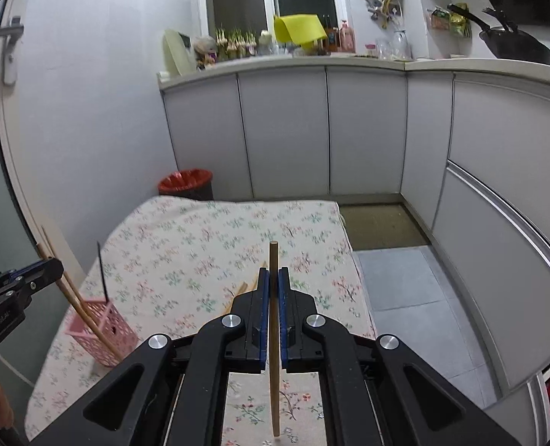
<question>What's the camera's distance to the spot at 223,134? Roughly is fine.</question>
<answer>106 cm.</answer>
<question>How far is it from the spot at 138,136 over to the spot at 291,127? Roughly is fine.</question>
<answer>69 cm.</answer>
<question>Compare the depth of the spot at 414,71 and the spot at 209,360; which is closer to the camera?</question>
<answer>The spot at 209,360.</answer>
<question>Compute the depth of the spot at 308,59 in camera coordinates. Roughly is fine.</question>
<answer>83 cm.</answer>
